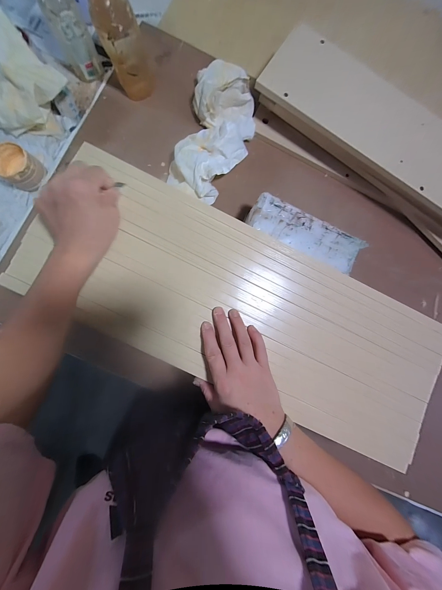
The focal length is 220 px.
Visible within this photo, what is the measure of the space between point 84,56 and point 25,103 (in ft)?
0.537

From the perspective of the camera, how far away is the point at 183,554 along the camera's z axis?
18.0cm

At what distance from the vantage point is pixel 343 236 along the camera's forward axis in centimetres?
40.6

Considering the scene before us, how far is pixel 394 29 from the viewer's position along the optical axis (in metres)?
0.575

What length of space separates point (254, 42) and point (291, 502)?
33.94 inches

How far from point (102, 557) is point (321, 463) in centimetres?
25.2

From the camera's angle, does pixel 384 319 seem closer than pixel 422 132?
Yes

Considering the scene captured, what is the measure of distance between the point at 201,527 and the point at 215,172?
0.510 meters

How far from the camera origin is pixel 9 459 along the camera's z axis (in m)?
0.214

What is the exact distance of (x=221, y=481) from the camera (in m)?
0.235

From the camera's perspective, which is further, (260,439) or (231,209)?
(231,209)

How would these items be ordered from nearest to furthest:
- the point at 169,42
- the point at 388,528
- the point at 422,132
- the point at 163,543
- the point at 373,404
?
the point at 163,543 → the point at 388,528 → the point at 373,404 → the point at 422,132 → the point at 169,42

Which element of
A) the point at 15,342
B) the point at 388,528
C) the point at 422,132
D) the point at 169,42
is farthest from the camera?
the point at 169,42

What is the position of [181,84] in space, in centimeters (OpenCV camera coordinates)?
(-8.9, -48.9, 47.5)

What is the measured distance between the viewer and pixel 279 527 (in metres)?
0.208

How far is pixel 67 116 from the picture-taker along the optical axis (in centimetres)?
46.3

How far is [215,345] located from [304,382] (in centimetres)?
15.0

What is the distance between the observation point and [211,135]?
0.424m

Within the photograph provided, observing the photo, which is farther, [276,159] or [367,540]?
[276,159]

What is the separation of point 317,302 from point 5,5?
0.951 meters

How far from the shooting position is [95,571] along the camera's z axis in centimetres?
16.3

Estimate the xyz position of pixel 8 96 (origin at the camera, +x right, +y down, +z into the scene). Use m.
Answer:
(-0.406, -0.385, 0.399)

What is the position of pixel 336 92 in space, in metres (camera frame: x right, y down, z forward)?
(0.229, -0.406, 0.407)
